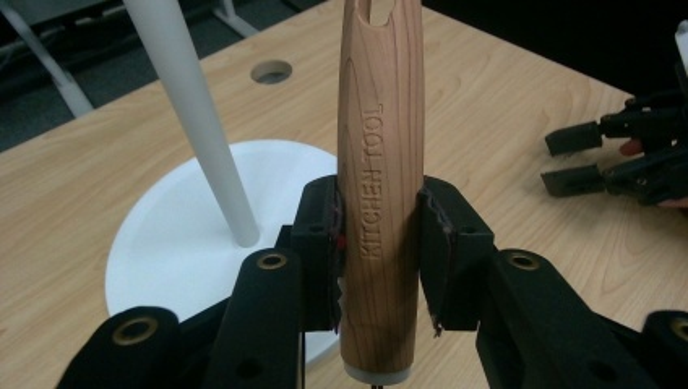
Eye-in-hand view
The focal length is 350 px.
how far away is the wooden handle located at (382,162) from the camera in this shot
=> 9cm.
Say the depth of the spot at pixel (559,54).
=> 118cm.
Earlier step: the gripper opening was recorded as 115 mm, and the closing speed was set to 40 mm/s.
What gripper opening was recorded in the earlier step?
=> 115 mm
Please determine how far apart the wooden handle located at (382,162) and the spot at pixel (47,47) are.
=> 192cm.
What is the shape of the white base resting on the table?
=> Round and flat
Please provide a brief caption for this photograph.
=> Gripper holding an engraved utensil handle
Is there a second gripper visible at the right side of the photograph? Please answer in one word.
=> Yes
